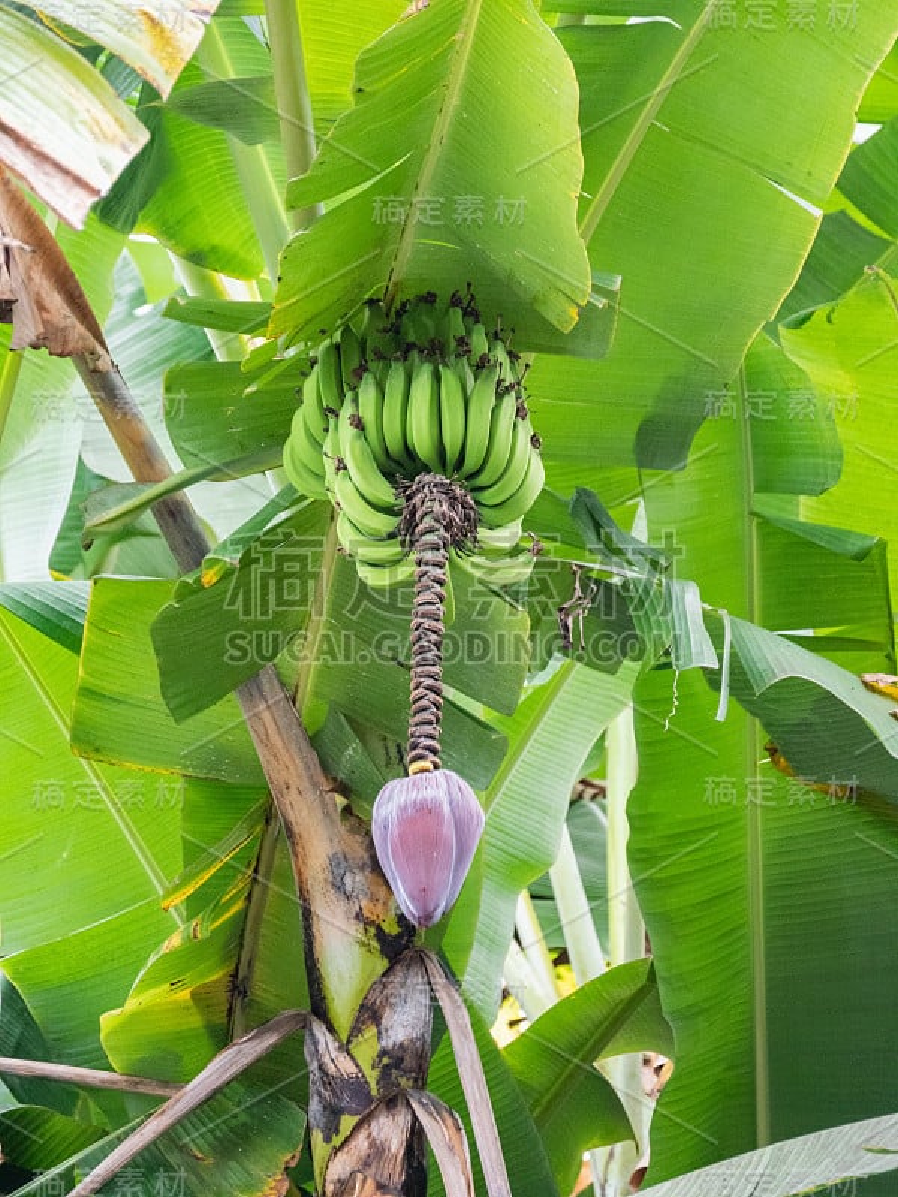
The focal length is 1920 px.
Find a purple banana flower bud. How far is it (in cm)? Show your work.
Location: (427, 840)
Edges: (421, 925), (433, 769)
Span in the image = √((433 - 421)² + (925 - 769)²) = 156 px
True span ≈ 18.9 cm
Depth = focal length · true span / span in the image = 1920 · 18.9 / 156 = 232.6 cm
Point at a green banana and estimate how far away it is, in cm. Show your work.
Location: (362, 457)
Edges: (346, 395), (385, 509)
Span in the image = √((385 - 346)² + (509 - 395)²) = 120 px
True span ≈ 16.8 cm
Depth = focal length · true span / span in the image = 1920 · 16.8 / 120 = 268.8 cm
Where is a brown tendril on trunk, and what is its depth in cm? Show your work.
Location: (430, 549)
Edges: (421, 771), (439, 475)
Span in the image = √((439 - 421)² + (771 - 475)²) = 297 px
True span ≈ 38.6 cm
Depth = focal length · true span / span in the image = 1920 · 38.6 / 297 = 249.5 cm
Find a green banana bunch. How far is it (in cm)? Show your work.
Location: (418, 431)
Edges: (364, 308), (499, 584)
Span in the image = √((499 - 364)² + (584 - 308)²) = 307 px
True span ≈ 44.0 cm
Depth = focal length · true span / span in the image = 1920 · 44.0 / 307 = 275.2 cm
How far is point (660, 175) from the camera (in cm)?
315.2
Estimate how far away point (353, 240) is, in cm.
267.7
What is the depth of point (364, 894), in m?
2.926
